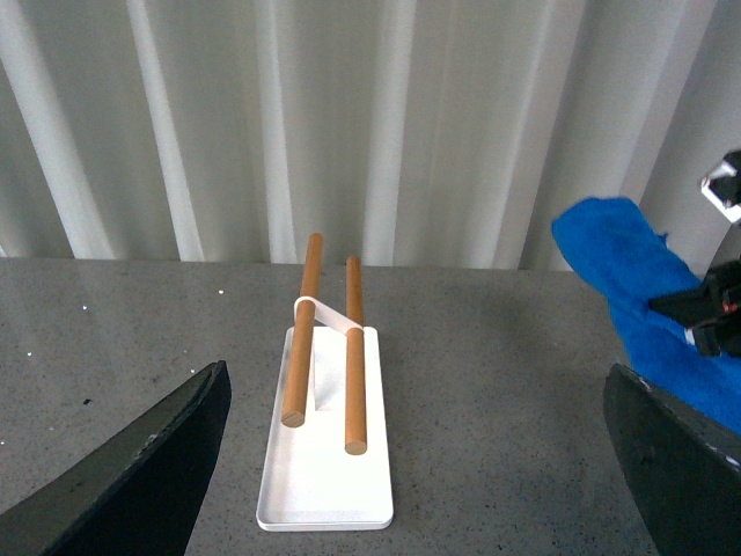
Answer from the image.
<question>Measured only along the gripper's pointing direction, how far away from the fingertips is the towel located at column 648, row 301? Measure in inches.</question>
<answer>About 7.4 inches.</answer>
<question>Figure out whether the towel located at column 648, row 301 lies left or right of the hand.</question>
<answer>Right.</answer>
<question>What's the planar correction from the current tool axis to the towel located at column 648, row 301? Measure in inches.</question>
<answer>Right: 7.2 inches, down: 3.8 inches.</answer>
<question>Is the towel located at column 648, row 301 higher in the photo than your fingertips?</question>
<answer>Yes.</answer>
